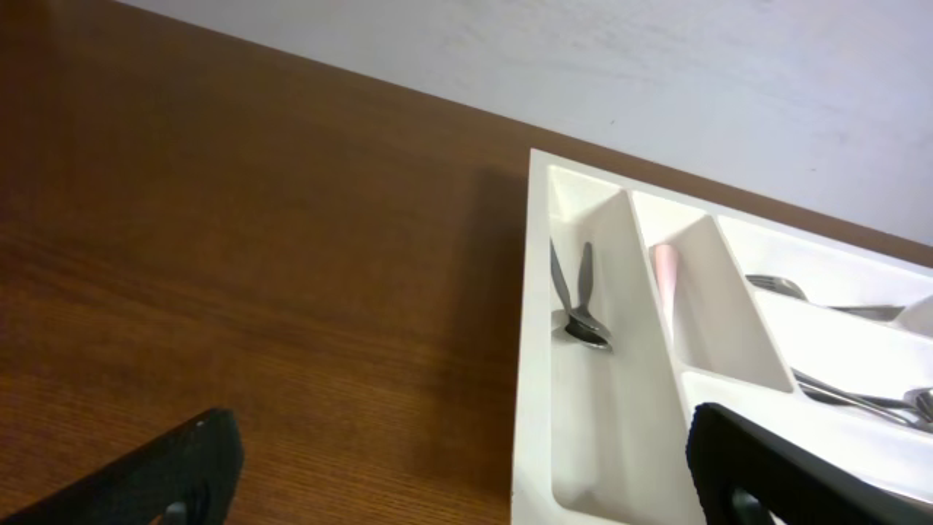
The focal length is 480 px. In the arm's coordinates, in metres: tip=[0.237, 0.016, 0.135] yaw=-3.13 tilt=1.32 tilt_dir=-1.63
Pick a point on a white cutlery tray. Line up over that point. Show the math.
White cutlery tray: at (607, 401)
Going straight down, the gripper lands: below the image
Error right in the image ≈ 0.130 m
Error up in the image ≈ 0.121 m
Image right, in the arm's axes = (cos(yaw), sin(yaw)) = (cos(-3.13), sin(-3.13)) = (-1.000, -0.012)
Image up, in the arm's axes = (-sin(yaw), cos(yaw)) = (0.012, -1.000)
Move = error right × image right + error up × image up = 0.130 × (-1.000, -0.012) + 0.121 × (0.012, -1.000) = (-0.129, -0.123) m
New position = tip + move = (0.237, 0.016) + (-0.129, -0.123) = (0.108, -0.107) m
Distance to move = √((-0.129)² + (-0.123)²) = 0.178 m
Lined up already (within 0.02 m)? 0.178 ≥ 0.02, so no
